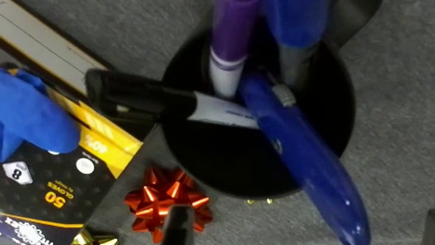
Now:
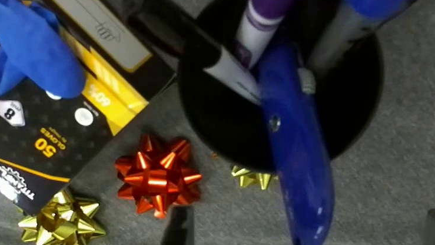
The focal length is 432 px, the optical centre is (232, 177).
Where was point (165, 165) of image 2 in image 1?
[172, 194]
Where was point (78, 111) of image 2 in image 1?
[79, 161]
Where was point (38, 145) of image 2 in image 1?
[48, 198]
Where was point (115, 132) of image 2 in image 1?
[116, 175]
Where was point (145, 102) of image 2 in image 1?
[139, 143]
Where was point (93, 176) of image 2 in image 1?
[107, 213]
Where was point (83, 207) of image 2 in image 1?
[103, 244]
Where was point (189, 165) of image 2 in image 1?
[195, 190]
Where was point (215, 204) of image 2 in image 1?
[228, 222]
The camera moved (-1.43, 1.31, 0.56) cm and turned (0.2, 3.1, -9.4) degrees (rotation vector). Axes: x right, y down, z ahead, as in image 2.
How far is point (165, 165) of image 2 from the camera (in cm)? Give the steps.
Match in image 1: (172, 194)
Lens distortion: small
With the camera's turn undone = (172, 194) rotated by (-0.2, -3.1, 9.4) degrees = (146, 184)
Disparity in x = 146 - 165 = -19 px
Pixels from centre = 146 - 232 = -86 px
Depth = (focal length × move right - pixels from centre × move ahead) / disparity = (432 × (-1.43) - (-86) × 0.56) / (-19) = (-617.76 - (-48.16)) / (-19) = -569.6 / (-19) = 30.0 cm
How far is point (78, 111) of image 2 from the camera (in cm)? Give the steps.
Match in image 1: (79, 161)
Lens distortion: small
With the camera's turn undone = (79, 161) rotated by (-0.2, -3.1, 9.4) degrees = (57, 135)
Disparity in y = 135 - 111 = 24 px
Pixels from centre = 135 - 177 = -42 px
Depth = (focal length × move down - pixels from centre × move ahead) / disparity = (432 × 1.31 - (-42) × 0.56) / 24 = (565.92 - (-23.52)) / 24 = 589.44 / 24 = 24.6 cm
